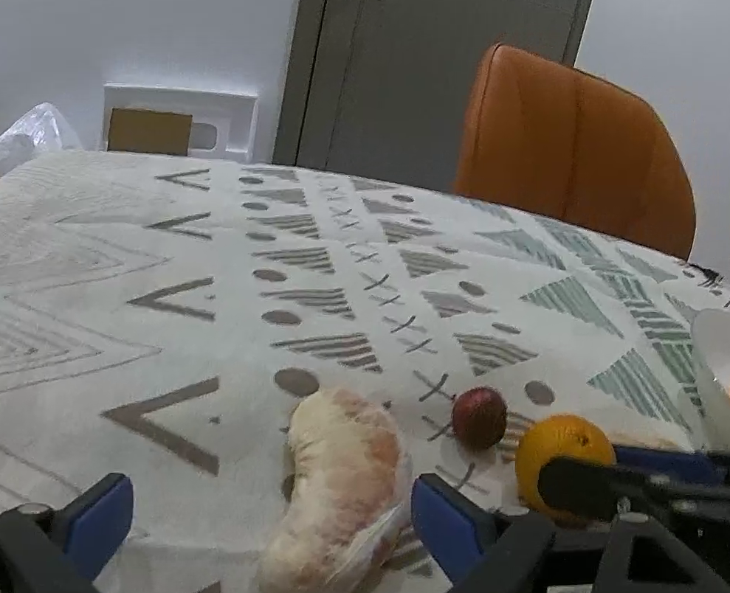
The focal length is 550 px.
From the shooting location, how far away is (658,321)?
1.261ft

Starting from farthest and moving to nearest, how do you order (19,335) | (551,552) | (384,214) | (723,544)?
(384,214)
(19,335)
(723,544)
(551,552)

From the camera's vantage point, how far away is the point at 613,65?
1.440 m

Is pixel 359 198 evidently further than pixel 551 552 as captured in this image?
Yes

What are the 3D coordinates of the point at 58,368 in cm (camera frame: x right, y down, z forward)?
(-12.2, 2.7, 19.4)

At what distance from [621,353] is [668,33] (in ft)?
4.356

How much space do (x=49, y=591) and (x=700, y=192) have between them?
1398mm

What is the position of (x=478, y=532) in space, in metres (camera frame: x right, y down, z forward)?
(0.024, 0.046, 0.102)

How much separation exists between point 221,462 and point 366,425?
5.3 cm

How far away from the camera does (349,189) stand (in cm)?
44.2

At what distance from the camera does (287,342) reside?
244 mm

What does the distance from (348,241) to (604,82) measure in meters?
0.697

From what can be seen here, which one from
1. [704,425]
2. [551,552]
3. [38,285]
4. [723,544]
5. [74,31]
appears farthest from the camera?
[74,31]

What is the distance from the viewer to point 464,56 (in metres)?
1.576

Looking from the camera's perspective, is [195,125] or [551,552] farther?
[195,125]

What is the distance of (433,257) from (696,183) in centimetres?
111.9

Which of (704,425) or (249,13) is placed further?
(249,13)

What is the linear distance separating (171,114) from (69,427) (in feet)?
4.899

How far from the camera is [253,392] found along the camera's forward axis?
0.687 feet

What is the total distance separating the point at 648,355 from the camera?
0.335 m

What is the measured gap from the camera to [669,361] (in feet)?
1.119

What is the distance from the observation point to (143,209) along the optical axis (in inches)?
13.21

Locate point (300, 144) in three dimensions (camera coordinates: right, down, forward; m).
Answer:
(-0.188, -0.468, 1.638)
